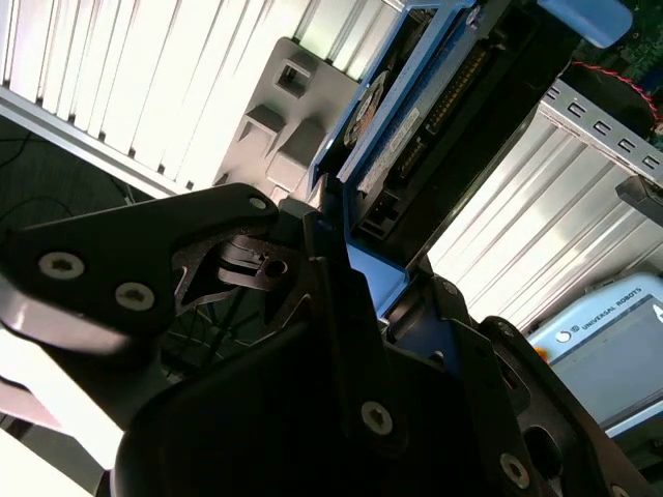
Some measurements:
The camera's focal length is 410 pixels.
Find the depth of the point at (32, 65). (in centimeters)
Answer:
46.4 centimetres.
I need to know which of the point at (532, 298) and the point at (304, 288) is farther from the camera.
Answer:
The point at (532, 298).
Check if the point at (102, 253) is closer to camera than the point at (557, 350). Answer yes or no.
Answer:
Yes.
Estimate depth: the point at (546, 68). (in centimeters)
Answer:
10.8 centimetres.
